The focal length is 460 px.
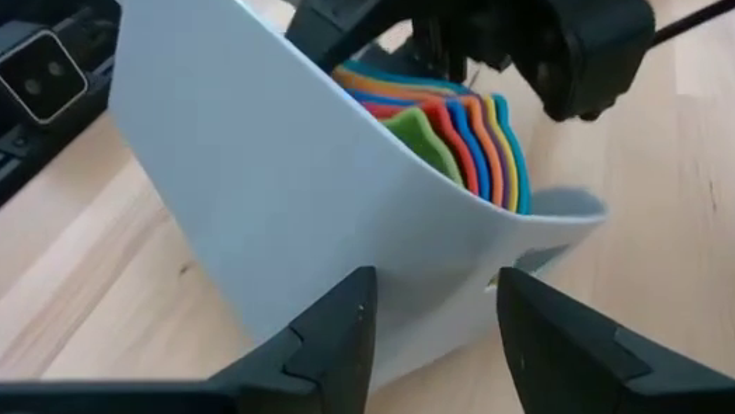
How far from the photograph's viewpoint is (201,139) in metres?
0.157

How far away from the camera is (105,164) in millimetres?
287

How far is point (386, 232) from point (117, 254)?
19.6 cm

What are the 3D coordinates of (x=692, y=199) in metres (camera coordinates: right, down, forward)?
(0.197, -0.004, 0.261)

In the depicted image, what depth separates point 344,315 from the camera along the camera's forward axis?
0.255 ft

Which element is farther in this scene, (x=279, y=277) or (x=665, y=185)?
(x=665, y=185)

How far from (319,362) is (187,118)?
124 millimetres

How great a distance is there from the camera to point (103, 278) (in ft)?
0.787

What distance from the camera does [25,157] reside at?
0.931ft

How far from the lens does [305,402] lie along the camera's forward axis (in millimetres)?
50

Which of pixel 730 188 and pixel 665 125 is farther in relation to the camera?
pixel 665 125

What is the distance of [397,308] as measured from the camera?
0.120m

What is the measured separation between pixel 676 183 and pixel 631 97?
0.081 meters

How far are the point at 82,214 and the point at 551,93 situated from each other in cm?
25.5

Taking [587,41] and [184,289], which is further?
[184,289]

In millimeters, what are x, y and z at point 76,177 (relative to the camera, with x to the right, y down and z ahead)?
(-173, -17, 283)

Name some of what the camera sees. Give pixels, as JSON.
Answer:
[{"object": "measuring cups", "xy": [456, 134]}]

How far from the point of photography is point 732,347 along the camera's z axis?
20.5 cm
